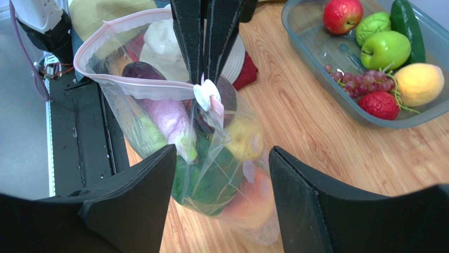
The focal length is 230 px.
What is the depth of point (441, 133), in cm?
43.6
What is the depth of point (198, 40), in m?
0.129
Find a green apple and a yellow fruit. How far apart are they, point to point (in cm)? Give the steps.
Green apple: at (384, 50), depth ≈ 43.3 cm
Yellow fruit: at (419, 84), depth ≈ 40.3 cm
Difference across the image ≈ 8.2 cm
Depth difference = 43.3 − 40.3 = 3.0 cm
Distance = √(difference across the image² + depth difference²) = √(8.2² + 3.0²) = 8.7 cm
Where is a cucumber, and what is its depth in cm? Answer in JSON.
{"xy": [408, 21], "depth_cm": 44.4}
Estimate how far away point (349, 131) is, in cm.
45.3
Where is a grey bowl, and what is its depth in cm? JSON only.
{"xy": [316, 69], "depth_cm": 45.9}
